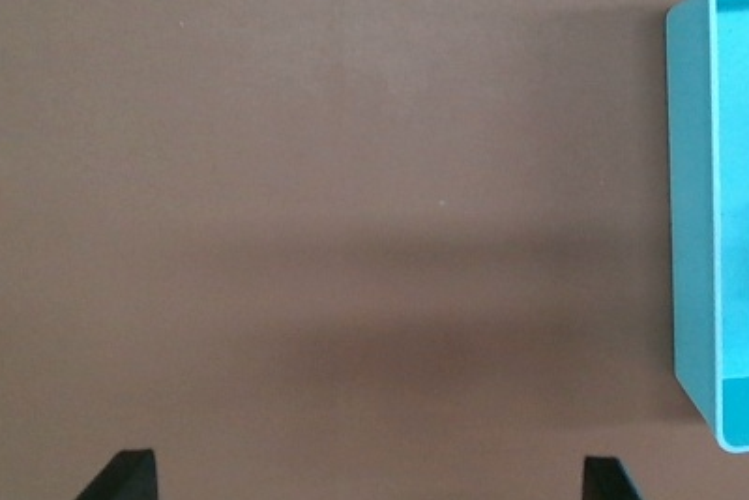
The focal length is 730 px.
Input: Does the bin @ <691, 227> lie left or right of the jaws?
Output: right
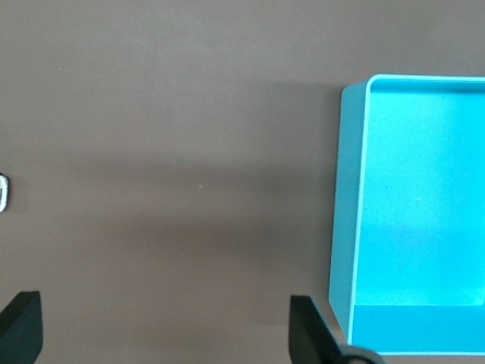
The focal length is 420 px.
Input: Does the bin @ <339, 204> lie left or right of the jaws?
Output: right
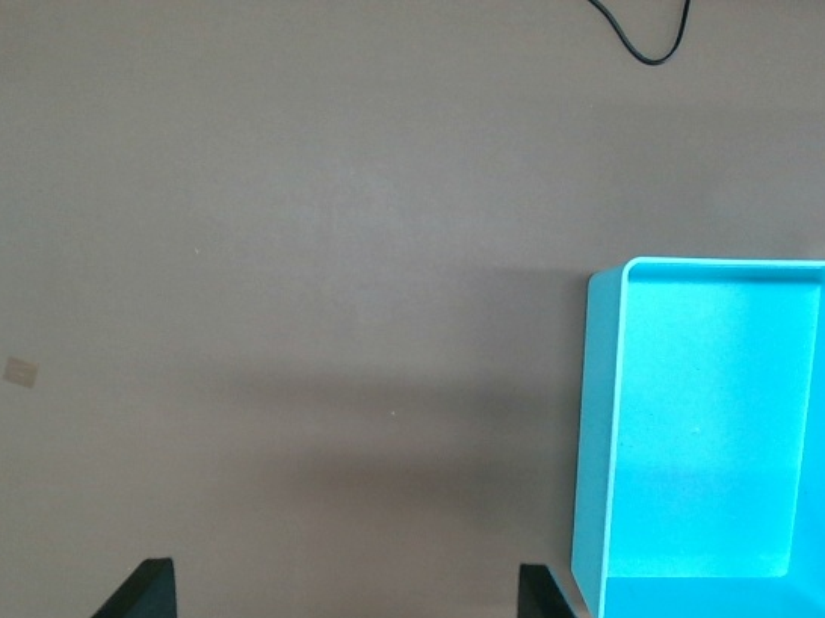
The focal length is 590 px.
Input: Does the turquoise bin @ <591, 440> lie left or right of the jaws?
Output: right
